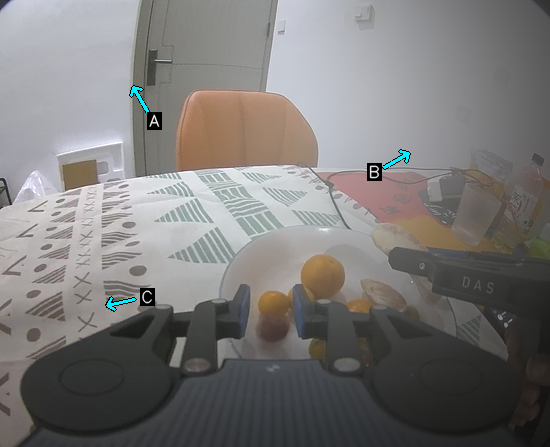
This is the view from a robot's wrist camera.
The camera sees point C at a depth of 188 mm.
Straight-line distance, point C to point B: 961 mm.
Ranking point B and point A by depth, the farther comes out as point A.
